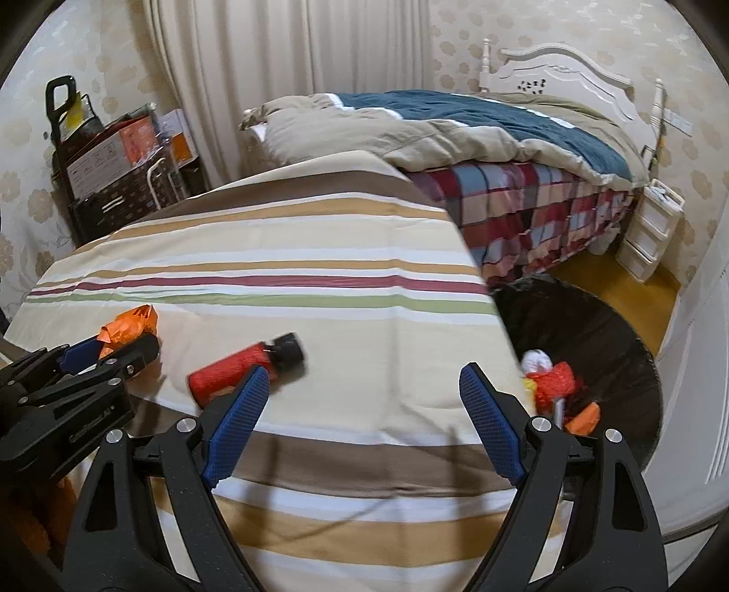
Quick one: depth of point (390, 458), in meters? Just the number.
0.12
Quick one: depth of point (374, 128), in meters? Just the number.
0.39
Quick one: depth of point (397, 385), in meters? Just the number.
0.15
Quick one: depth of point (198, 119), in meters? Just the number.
1.30
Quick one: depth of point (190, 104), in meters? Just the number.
1.20
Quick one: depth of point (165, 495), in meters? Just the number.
0.10
